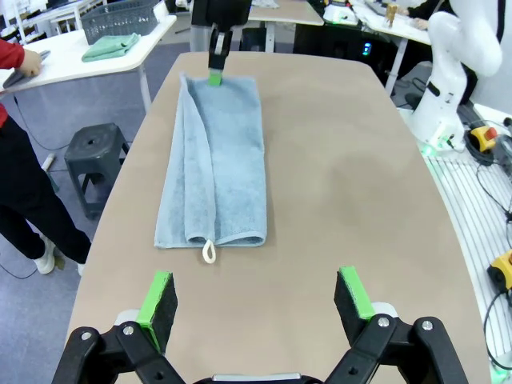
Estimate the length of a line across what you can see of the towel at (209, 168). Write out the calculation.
Physical size ≈ 16.5 cm
Opposite edges: (168, 166), (264, 172)
Apparent size = √((264 - 168)² + (172 - 166)²) = 96 px
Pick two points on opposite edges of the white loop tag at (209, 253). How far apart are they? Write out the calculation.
Physical size ≈ 3.2 cm
Opposite edges: (209, 240), (209, 263)
Apparent size = 263 - 240 = 23 px
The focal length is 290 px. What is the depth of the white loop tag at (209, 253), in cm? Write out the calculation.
Distance = focal length · physical size / apparent size = 290 · 3.2 / 23 = 40.3 cm
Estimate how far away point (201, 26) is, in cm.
40.0
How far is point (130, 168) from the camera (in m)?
0.495
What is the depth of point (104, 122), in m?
2.039
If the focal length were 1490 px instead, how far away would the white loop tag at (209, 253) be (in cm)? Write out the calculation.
Distance = focal length · physical size / apparent size = 1490 · 3.2 / 23 = 207.3 cm
